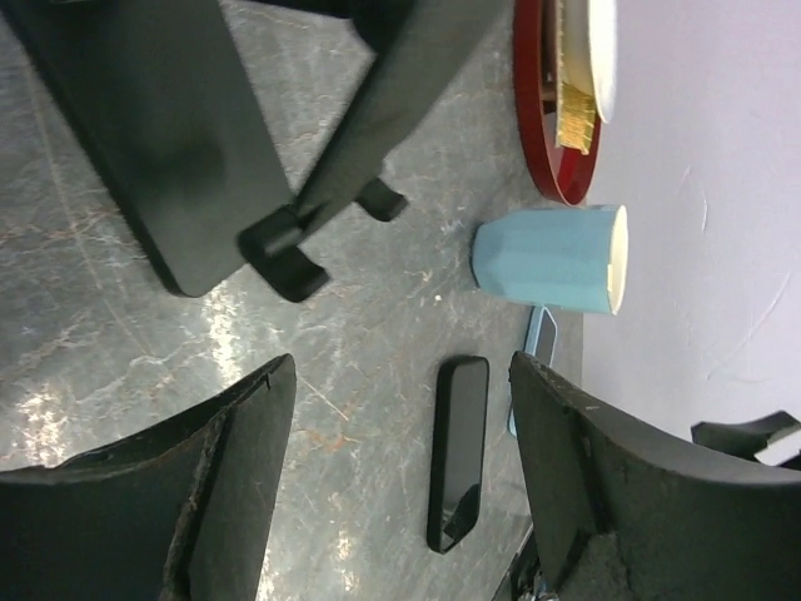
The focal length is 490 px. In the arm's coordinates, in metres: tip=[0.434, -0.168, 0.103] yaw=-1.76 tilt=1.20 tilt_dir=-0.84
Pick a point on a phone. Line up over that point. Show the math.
Phone: at (463, 382)
Going straight down, the gripper lands at: (213, 343)
Gap right in the image ≈ 0.223 m
Gap up in the image ≈ -0.056 m
Image right, in the arm's axes = (cos(yaw), sin(yaw)) = (cos(-1.76), sin(-1.76)) = (-0.188, -0.982)
Image up, in the arm's axes = (-sin(yaw), cos(yaw)) = (0.982, -0.188)
Move = gap right × image right + gap up × image up = 0.223 × (-0.188, -0.982) + (-0.056) × (0.982, -0.188) = (-0.097, -0.208) m
Goal = tip + move = (0.434, -0.168) + (-0.097, -0.208) = (0.337, -0.376) m
Length of the move = √((-0.097)² + (-0.208)²) = 0.230 m
Already lined up (within 0.02 m)? 0.230 ≥ 0.02, so no
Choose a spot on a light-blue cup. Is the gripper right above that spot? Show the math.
Light-blue cup: at (557, 257)
Going straight down, the gripper lands at: (213, 343)
Gap right in the image ≈ 0.237 m
Gap up in the image ≈ 0.040 m
Image right, in the arm's axes = (cos(yaw), sin(yaw)) = (cos(-1.76), sin(-1.76)) = (-0.188, -0.982)
Image up, in the arm's axes = (-sin(yaw), cos(yaw)) = (0.982, -0.188)
Move = gap right × image right + gap up × image up = 0.237 × (-0.188, -0.982) + 0.040 × (0.982, -0.188) = (-0.005, -0.240) m
Goal = tip + move = (0.434, -0.168) + (-0.005, -0.240) = (0.429, -0.408) m
Length of the move = √((-0.005)² + (-0.240)²) = 0.240 m
Lined up (within 0.02 m)? 0.240 ≥ 0.02, so no
